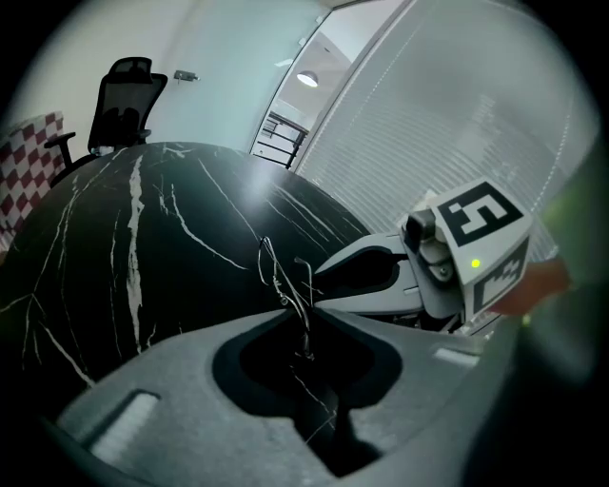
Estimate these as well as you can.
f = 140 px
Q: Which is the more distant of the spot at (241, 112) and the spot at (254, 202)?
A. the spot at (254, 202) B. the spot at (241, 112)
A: B
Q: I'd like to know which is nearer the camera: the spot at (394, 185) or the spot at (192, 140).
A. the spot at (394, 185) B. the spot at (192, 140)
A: A
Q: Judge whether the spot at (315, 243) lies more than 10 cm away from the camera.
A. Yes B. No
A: A
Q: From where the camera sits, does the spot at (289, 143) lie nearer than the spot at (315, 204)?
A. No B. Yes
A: A
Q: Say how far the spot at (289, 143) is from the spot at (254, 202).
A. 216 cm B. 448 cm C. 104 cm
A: A
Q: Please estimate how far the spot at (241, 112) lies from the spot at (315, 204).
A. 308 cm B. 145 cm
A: B
